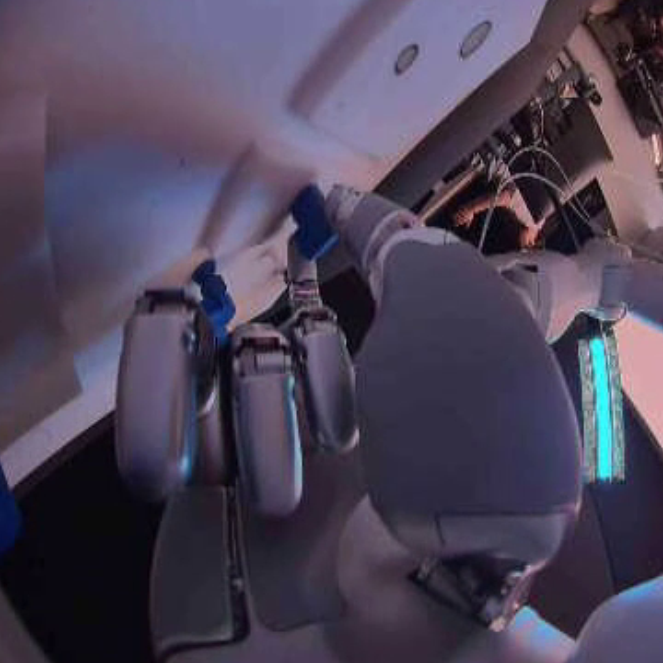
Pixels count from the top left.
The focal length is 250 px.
the camera and the spot at [376, 127] less than 2in apart?
a: Yes b: No
Answer: b
Is distance camera to the spot at [409, 96] smaller than 8.9in?
a: No b: Yes
Answer: b
The spot at [212, 240]: less than 2in from camera?
a: No b: Yes
Answer: a
